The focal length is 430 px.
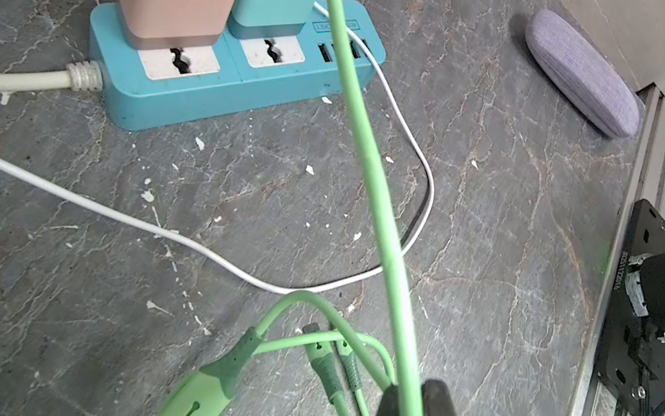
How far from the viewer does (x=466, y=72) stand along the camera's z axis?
0.360 m

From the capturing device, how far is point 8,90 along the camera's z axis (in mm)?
224

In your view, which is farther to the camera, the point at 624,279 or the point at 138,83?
the point at 624,279

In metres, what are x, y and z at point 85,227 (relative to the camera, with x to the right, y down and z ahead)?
(-0.107, 0.007, 0.220)

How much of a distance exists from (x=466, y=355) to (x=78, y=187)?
227mm

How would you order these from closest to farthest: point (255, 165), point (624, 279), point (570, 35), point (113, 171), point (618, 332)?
1. point (113, 171)
2. point (255, 165)
3. point (618, 332)
4. point (624, 279)
5. point (570, 35)

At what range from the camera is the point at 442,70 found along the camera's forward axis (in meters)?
0.348

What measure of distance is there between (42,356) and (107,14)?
5.56 inches

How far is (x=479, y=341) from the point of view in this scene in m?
0.281

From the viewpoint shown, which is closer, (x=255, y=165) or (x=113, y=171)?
(x=113, y=171)

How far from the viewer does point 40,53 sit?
23.6cm

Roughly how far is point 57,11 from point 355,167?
173 millimetres

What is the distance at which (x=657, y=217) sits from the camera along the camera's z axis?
0.396 metres

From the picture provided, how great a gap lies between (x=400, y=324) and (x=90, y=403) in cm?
17.2

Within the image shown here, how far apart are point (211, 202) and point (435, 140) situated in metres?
0.166

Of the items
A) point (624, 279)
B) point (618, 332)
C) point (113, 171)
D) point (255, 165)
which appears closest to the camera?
point (113, 171)

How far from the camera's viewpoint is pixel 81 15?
0.817 ft

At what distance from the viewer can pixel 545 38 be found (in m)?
0.382

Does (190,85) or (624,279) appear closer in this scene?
(190,85)

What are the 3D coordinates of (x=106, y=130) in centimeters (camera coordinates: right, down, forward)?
(-10.7, -3.7, 23.6)

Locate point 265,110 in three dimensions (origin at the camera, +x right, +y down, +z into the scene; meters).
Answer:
(-0.038, -0.056, 0.272)

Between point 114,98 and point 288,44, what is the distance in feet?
0.302

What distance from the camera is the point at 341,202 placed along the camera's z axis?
0.273 metres
